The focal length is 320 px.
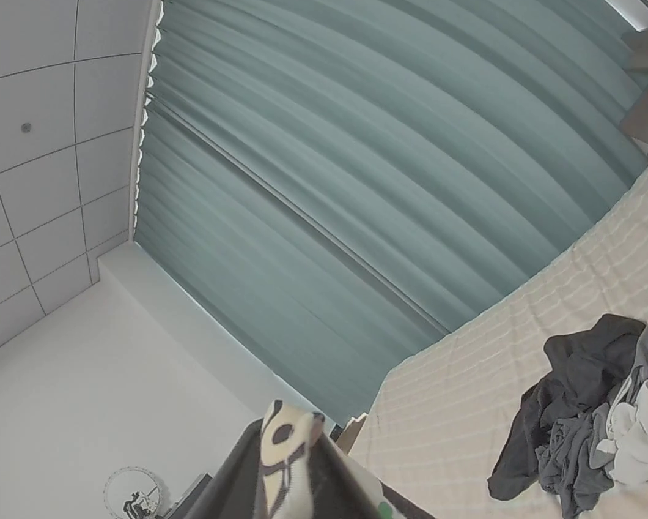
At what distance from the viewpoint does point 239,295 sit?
2581 mm

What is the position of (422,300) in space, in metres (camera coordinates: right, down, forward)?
(0.563, 0.233, 1.791)

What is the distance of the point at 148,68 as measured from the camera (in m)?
1.812

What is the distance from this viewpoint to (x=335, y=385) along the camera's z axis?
2.586 m

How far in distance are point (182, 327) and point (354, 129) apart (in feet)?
7.709

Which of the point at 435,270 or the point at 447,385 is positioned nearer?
the point at 447,385

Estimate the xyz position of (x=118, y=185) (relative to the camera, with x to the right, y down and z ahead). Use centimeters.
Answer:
(-179.1, -65.6, 237.0)

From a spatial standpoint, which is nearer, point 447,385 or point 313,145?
point 447,385

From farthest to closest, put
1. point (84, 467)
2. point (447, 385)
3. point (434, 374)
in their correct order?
1. point (84, 467)
2. point (434, 374)
3. point (447, 385)

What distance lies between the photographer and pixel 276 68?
148.0 centimetres

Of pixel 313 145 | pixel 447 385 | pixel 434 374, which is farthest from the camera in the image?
pixel 313 145

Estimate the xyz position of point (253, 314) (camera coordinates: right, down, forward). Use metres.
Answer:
(-0.594, 0.474, 2.623)

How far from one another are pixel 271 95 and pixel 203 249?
1440 millimetres

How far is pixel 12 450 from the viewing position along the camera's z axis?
160.2 centimetres

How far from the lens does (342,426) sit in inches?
114.13

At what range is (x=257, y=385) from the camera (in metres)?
2.774

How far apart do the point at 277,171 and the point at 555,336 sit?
5.135ft

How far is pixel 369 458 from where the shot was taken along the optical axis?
1216mm

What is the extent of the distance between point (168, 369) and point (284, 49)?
279.4cm

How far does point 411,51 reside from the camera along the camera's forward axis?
3.924ft

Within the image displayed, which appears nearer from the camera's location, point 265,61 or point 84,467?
point 265,61

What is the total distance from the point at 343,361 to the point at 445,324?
2.948 feet

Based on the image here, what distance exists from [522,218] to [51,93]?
2.613 meters
